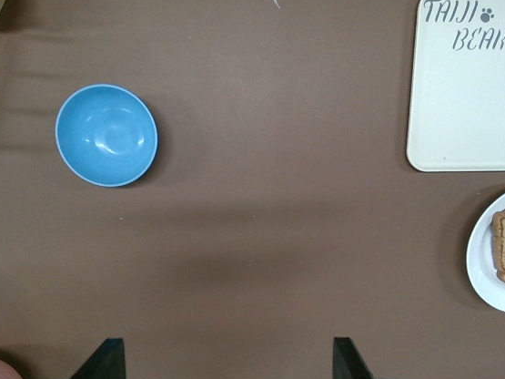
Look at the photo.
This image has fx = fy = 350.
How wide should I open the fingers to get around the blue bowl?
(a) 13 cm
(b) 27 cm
(a) 13 cm

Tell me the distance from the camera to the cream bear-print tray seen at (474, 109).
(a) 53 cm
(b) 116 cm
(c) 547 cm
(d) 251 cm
(a) 53 cm

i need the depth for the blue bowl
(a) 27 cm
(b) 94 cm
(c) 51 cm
(c) 51 cm

